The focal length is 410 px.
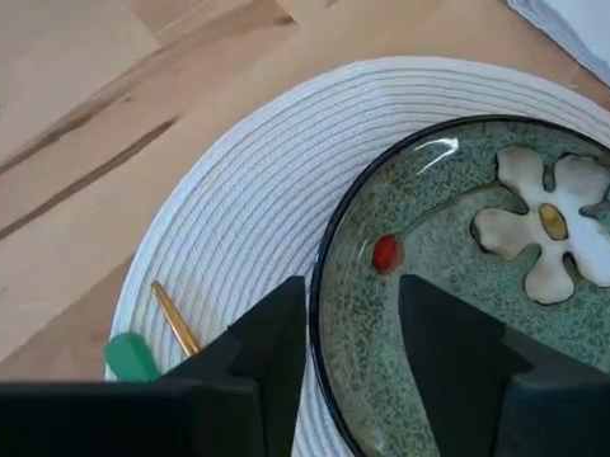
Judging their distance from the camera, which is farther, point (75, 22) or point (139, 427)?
point (75, 22)

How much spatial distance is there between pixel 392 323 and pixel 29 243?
19.7cm

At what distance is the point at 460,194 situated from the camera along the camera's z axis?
227 mm

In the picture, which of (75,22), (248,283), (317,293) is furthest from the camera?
(75,22)

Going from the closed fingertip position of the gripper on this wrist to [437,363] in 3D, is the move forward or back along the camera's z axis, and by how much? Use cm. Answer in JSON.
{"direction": "back", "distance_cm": 2.9}

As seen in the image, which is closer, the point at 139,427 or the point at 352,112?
the point at 139,427

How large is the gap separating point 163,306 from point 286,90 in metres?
0.14

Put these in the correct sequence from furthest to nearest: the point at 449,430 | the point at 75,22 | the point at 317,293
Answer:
the point at 75,22 → the point at 317,293 → the point at 449,430

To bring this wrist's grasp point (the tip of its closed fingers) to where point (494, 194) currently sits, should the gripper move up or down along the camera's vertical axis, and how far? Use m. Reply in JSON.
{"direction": "up", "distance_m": 0.037}

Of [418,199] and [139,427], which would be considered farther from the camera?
[418,199]

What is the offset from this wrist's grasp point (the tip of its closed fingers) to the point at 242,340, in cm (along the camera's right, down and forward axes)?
(-2.2, 0.0, -4.0)

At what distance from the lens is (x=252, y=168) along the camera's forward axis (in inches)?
9.14

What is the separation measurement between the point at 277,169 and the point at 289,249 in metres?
0.05

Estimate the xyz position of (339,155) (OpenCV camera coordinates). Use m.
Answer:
(0.020, -0.042, 0.236)

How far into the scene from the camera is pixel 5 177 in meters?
0.23

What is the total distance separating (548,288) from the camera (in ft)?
0.73

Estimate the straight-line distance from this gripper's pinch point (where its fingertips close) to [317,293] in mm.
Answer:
90

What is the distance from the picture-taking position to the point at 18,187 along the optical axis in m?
0.23

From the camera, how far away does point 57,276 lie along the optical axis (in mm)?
218

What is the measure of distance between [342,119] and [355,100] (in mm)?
14

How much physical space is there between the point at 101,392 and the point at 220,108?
8.79 inches

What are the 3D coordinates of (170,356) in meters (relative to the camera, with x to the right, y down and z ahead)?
(-0.069, 0.066, 0.212)

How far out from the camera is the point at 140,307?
216 mm

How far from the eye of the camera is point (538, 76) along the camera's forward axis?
0.842 ft

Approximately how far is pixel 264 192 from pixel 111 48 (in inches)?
4.96

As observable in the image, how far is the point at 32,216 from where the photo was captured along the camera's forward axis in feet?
0.73

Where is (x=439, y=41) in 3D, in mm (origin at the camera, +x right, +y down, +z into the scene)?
(84, -118, 257)
